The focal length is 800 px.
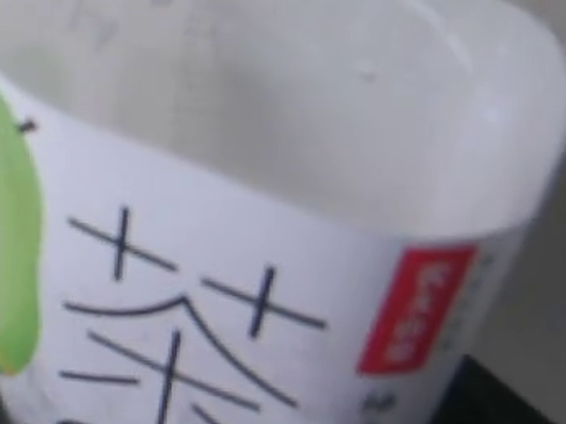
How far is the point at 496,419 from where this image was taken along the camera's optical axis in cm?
9.6

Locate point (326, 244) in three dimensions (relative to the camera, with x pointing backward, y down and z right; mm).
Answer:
(-70, 3, 4)

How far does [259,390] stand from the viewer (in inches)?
3.12

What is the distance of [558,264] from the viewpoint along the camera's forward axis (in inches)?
5.39

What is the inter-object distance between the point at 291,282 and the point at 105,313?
0.064 feet

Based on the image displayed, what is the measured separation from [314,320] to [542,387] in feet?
0.299

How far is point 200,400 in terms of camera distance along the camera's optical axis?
8.2 cm

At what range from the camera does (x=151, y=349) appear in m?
0.080

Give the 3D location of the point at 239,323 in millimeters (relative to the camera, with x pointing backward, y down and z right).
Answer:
(-76, 10, -4)

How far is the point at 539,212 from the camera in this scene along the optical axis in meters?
0.130

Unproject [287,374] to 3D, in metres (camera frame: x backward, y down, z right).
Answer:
(-0.078, 0.015, 0.000)

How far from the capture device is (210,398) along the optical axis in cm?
8.1

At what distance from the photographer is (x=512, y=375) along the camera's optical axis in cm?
15.2

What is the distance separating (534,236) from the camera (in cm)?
13.5
